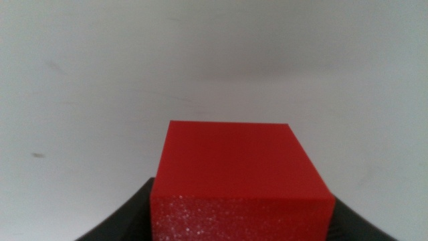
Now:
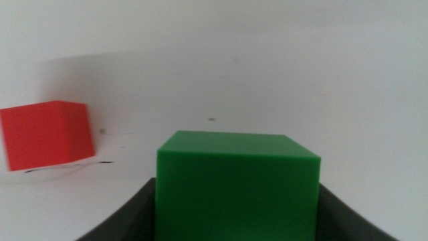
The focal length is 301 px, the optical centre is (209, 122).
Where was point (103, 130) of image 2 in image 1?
out of view
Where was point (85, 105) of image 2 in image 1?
out of view
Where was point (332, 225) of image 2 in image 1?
on the gripper
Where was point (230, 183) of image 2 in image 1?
moved
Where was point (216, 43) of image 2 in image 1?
[14, 42]
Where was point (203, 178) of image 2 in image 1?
moved
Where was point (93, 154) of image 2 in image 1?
out of view
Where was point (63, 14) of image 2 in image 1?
out of view
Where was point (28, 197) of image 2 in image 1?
out of view
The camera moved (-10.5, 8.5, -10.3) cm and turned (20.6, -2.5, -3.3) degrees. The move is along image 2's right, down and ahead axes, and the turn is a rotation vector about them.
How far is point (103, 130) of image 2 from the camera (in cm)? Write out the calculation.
In image 1: out of view, so can't triangulate
Estimated depth ≈ 28.1 cm
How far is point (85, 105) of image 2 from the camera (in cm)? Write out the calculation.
In image 1: out of view, so can't triangulate
Estimated depth ≈ 28.1 cm
